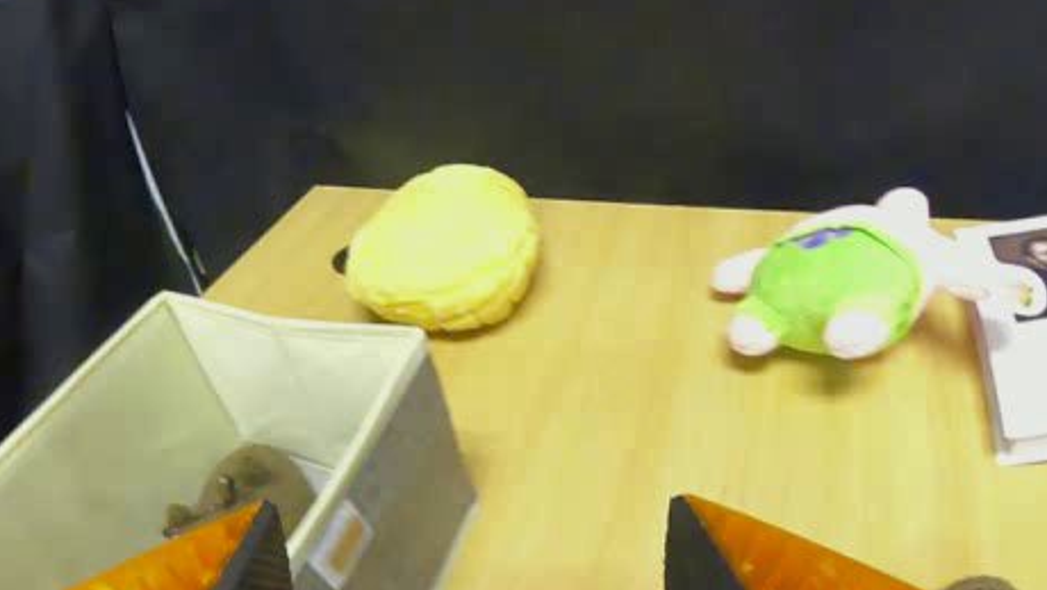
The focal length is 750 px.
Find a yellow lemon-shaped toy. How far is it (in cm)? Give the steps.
Position in the image: (438, 269)
Endpoints: (349, 248), (536, 248)
Apparent size = 536 - 349 = 187 px
True size ≈ 15.0 cm
Distance from the camera = focal length * true size / apparent size = 750 * 15.0 / 187 = 60.2 cm
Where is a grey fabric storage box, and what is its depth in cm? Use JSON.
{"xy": [215, 377], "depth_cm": 46.9}
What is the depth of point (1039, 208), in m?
0.63
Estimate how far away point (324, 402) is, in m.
0.43
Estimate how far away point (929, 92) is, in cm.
62.7
